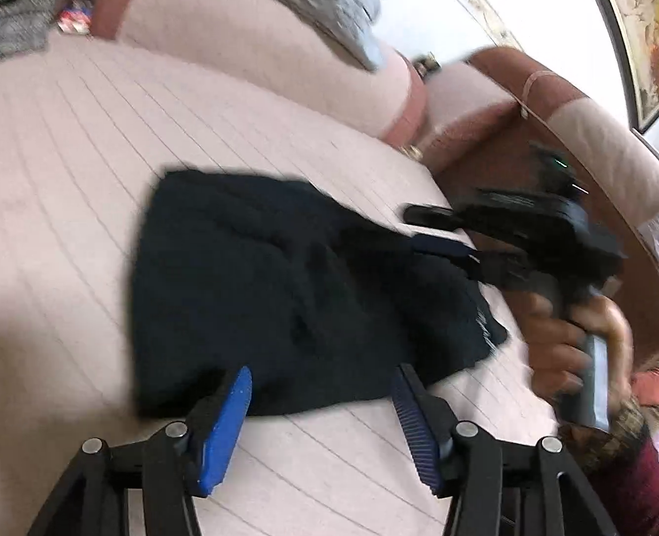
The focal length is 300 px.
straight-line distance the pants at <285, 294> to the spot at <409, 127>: 66 cm
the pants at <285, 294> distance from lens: 21 cm
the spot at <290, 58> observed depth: 48 cm
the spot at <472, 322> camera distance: 31 cm
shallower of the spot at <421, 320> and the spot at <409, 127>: the spot at <421, 320>
